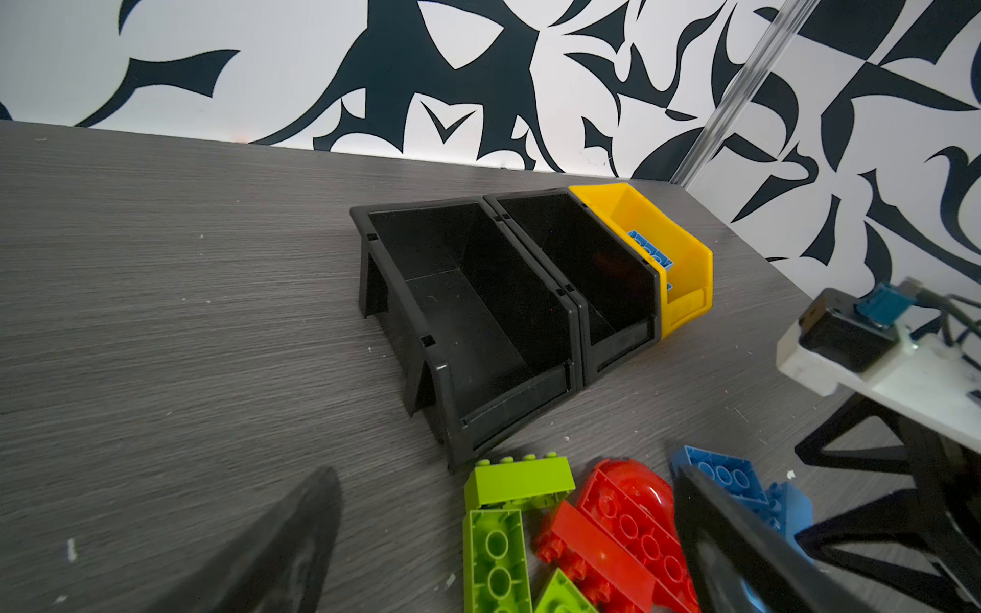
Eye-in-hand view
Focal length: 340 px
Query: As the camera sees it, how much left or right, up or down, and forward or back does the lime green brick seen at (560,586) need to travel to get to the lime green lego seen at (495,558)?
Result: 3.6cm left, 1.6cm up and 0.3cm back
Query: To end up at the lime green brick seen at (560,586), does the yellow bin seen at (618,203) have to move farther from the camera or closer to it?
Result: closer
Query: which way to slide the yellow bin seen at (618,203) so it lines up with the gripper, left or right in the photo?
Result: left
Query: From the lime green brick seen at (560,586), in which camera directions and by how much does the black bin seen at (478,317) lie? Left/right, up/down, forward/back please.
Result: 5.5cm left, 13.0cm up and 13.7cm forward
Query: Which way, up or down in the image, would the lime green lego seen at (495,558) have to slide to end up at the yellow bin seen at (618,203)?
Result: up
